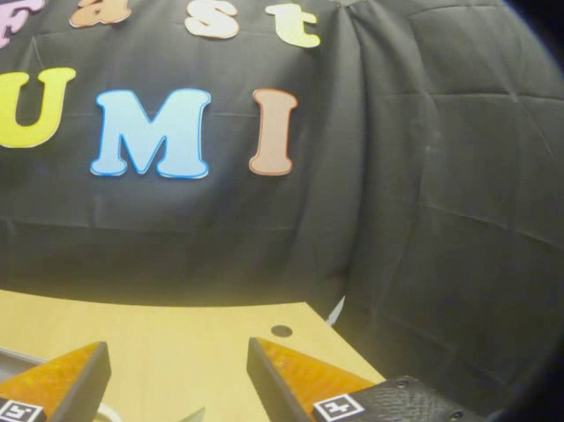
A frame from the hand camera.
Operator: Estimate depth: the spot at pixel 338,221. I need it in metres.
Robot: 1.013
Operator: Estimate depth: the spot at pixel 2,300. I need it in metres.
Robot: 0.433
Operator: Estimate depth: the spot at pixel 265,129. I need it in metres.
Robot: 0.877
Operator: Estimate depth: the spot at pixel 175,262. I need it in metres.
Robot: 0.794
Operator: Estimate depth: the spot at pixel 231,203. I need it in metres.
Robot: 0.866
Operator: Estimate depth: the spot at pixel 150,160. I need it in metres.
Robot: 0.743
Operator: What's the 3D distance the spot at pixel 224,107 to the spot at pixel 265,129 (metres)?
Robot: 0.142
